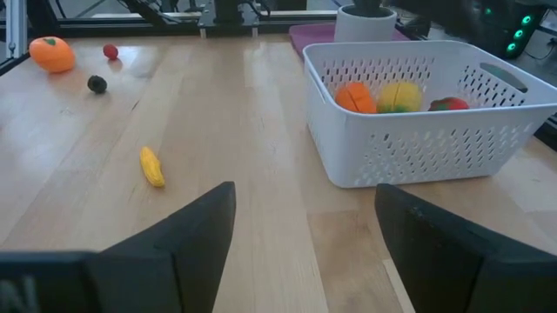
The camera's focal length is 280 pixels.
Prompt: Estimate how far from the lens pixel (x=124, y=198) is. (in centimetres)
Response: around 25 cm

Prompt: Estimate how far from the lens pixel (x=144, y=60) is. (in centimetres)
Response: around 50 cm

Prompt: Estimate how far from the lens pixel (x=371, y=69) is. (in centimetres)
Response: around 33 cm

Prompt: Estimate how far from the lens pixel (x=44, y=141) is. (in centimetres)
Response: around 32 cm

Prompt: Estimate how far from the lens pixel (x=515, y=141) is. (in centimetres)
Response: around 23 cm

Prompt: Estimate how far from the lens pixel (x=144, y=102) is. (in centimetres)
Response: around 39 cm

